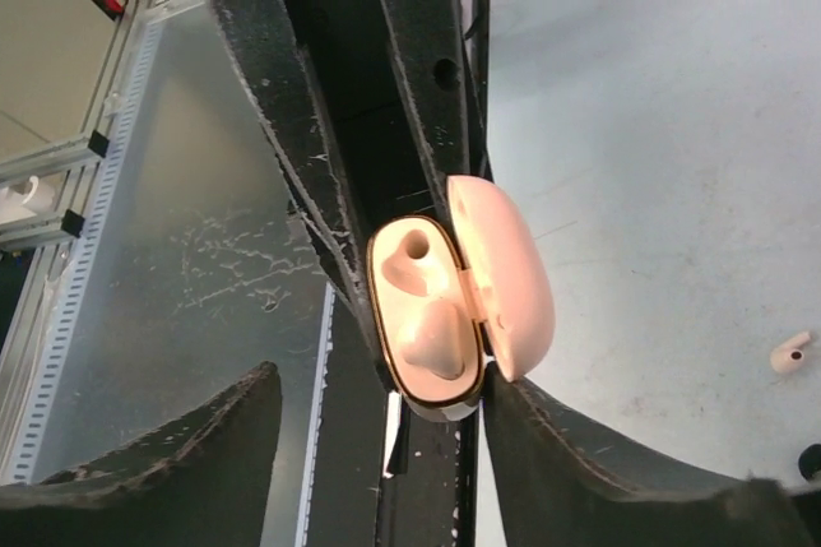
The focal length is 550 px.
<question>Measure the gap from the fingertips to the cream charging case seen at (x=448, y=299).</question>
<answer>Looks like 3.2 centimeters.</answer>
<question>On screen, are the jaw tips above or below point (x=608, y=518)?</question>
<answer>The jaw tips appear above point (x=608, y=518) in the photo.</answer>
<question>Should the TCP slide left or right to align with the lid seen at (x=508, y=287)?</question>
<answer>For the lid seen at (x=508, y=287), it's right.</answer>
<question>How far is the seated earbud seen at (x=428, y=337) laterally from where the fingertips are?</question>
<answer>About 1.1 centimeters right.</answer>
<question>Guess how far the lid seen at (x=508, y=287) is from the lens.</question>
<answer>Close to 11.7 centimeters.</answer>
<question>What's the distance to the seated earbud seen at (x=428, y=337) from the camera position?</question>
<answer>Maybe 12.5 centimeters.</answer>
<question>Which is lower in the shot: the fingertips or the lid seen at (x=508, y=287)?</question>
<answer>The fingertips are lower in the shot.</answer>
